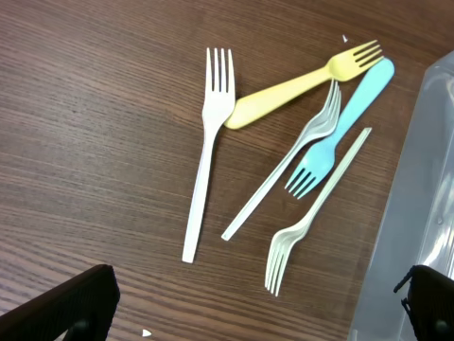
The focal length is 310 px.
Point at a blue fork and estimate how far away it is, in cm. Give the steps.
Location: (344, 118)
Endpoints: (293, 196), (390, 61)
Apparent span = √((390 − 293)² + (196 − 61)²) = 166 px
Real span ≈ 15.6 cm
Distance = focal length × real span ÷ apparent span = 310 × 15.6 ÷ 166 = 29.1 cm
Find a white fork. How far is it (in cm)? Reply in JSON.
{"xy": [205, 152], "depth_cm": 24.9}
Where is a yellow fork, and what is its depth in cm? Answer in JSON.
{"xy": [292, 85], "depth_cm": 26.2}
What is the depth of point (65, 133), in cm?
23.4
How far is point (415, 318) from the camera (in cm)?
9.1
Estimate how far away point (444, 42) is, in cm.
31.0
